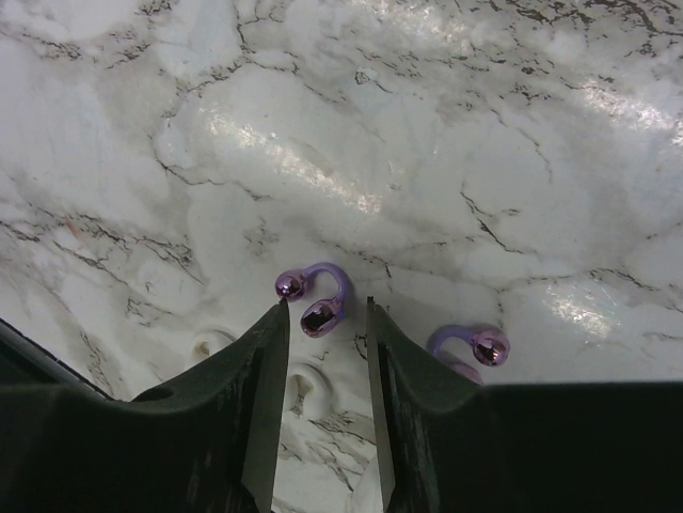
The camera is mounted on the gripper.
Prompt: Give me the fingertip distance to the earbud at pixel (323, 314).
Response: around 0.4 in

